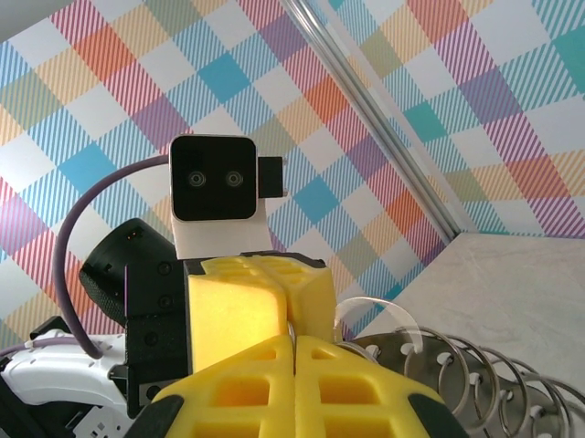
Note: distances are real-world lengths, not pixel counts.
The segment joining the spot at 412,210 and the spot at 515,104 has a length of 39.2 centimeters.
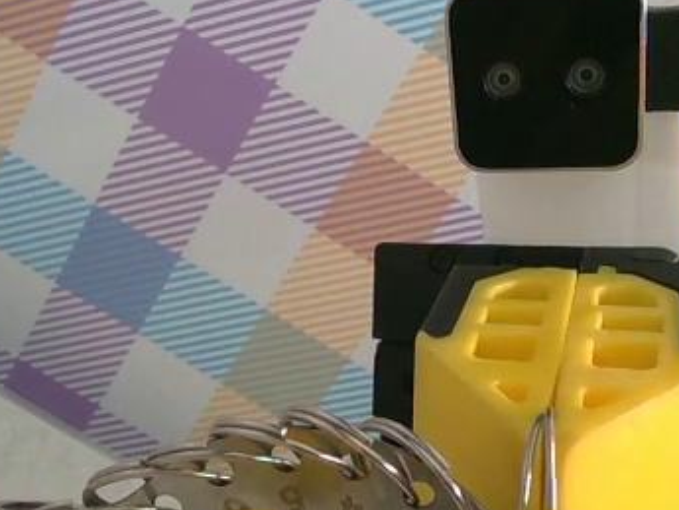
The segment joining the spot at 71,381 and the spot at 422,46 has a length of 45.0 centimeters.
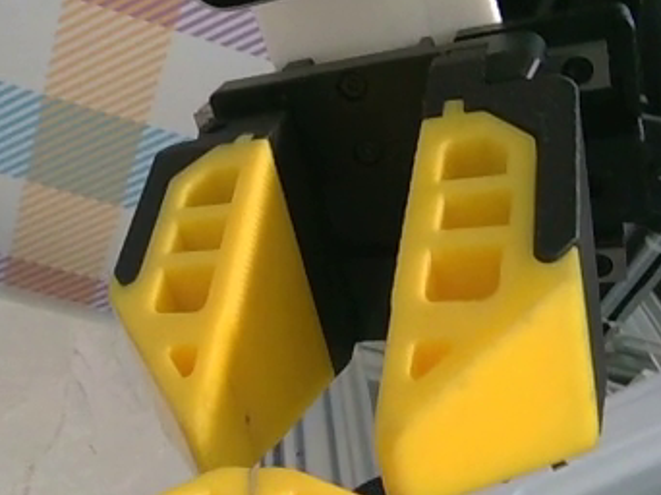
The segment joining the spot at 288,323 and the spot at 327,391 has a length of 57.3 centimeters.
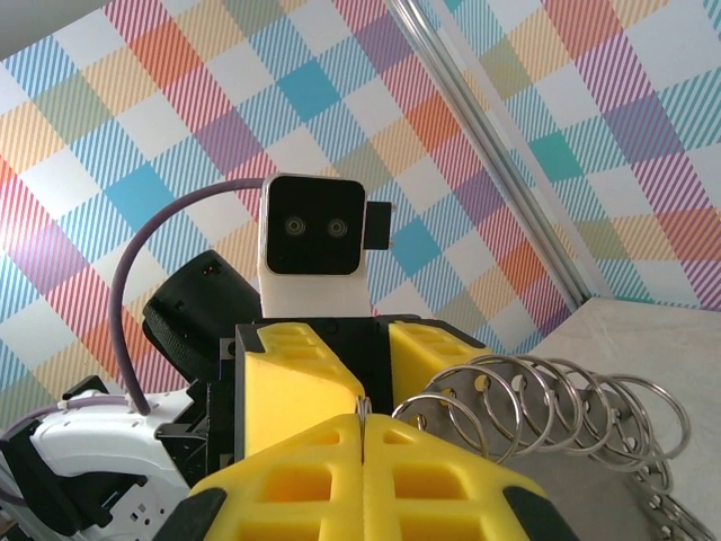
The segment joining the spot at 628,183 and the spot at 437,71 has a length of 40.1 centimeters.
